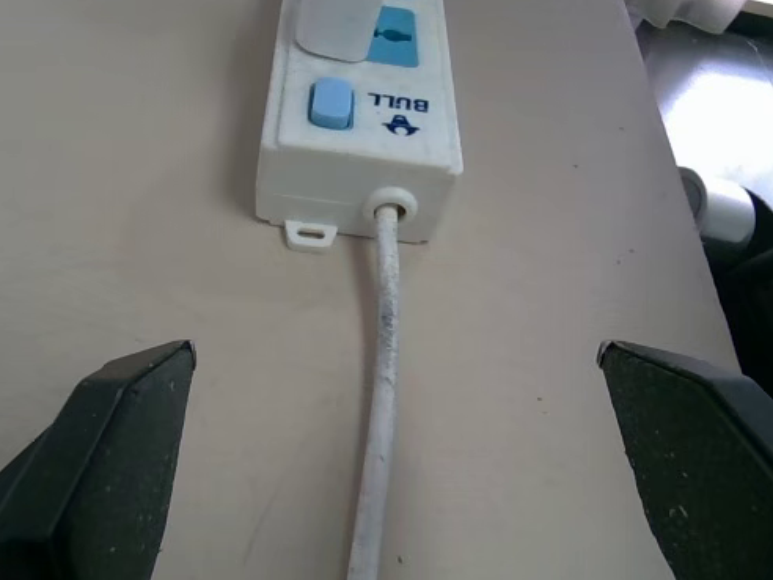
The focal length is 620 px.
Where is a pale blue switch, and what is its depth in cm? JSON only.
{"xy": [330, 102], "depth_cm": 16.9}
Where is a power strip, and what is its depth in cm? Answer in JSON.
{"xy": [359, 134], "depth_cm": 17.0}
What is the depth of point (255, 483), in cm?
14.8
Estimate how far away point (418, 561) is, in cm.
14.7
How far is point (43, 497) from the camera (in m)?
0.061
